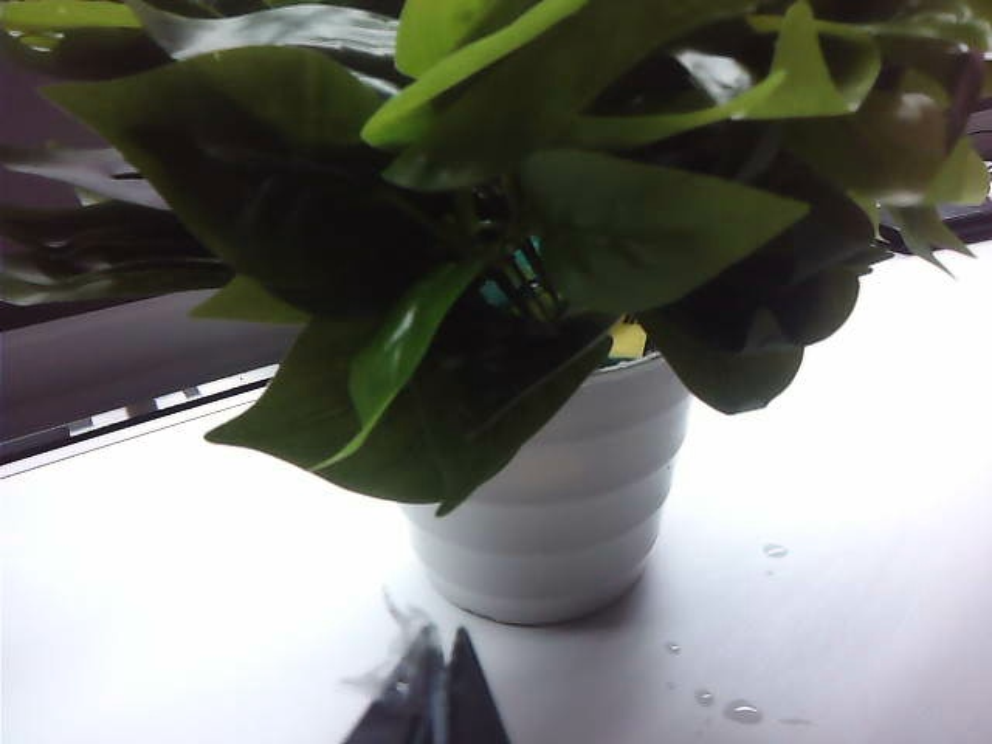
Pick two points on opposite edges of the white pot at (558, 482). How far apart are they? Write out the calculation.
Real size ~ 12.8 cm
Edges: (449, 598), (686, 429)
Size in pixels = sqrt((686 - 449)**2 + (598 - 429)**2) = 291 px
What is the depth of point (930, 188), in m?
0.12
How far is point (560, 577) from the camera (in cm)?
28.9
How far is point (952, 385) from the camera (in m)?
0.47
